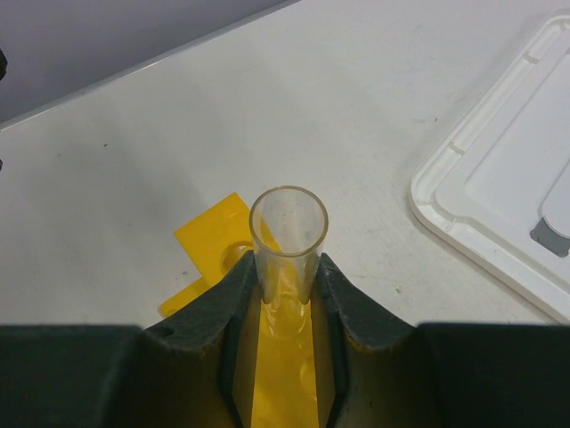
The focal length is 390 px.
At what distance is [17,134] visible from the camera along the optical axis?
0.337m

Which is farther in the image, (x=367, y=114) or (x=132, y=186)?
(x=367, y=114)

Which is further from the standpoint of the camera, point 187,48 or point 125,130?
point 187,48

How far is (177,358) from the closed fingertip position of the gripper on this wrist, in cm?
10.7

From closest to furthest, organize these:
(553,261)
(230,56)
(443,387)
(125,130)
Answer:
(443,387), (553,261), (125,130), (230,56)

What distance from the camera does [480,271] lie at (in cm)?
27.6

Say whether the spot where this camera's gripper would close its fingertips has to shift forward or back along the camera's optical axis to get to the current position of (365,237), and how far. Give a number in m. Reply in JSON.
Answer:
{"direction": "forward", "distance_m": 0.139}

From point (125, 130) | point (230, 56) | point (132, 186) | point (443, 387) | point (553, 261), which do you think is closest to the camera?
point (443, 387)

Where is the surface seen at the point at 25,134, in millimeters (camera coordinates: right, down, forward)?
(-225, -69, 336)

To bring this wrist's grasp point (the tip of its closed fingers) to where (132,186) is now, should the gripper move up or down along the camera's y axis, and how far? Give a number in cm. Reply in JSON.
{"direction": "up", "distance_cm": 4.0}

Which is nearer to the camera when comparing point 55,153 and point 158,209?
point 158,209

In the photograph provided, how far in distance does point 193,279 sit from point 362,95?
0.216 metres

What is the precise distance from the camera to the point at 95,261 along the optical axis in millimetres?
285

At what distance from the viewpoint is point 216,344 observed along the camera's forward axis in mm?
65

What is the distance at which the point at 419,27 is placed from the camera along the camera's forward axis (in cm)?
38.4

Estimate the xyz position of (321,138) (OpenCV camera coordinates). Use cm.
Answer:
(3.1, -6.4, 32.8)

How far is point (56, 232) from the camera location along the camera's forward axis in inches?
11.64

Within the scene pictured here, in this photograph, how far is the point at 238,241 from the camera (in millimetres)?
192

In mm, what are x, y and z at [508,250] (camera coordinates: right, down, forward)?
(164, 27, 279)

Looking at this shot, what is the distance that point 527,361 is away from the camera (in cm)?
3.2

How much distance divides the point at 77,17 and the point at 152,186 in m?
0.183

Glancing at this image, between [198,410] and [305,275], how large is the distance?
68mm

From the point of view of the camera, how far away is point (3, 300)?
10.79 inches

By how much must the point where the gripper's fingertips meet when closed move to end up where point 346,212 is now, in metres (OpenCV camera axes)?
(0.047, -0.019, 0.148)

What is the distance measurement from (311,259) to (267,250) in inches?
0.52

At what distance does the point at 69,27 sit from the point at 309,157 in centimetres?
25.4

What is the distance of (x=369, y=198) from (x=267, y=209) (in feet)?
0.629
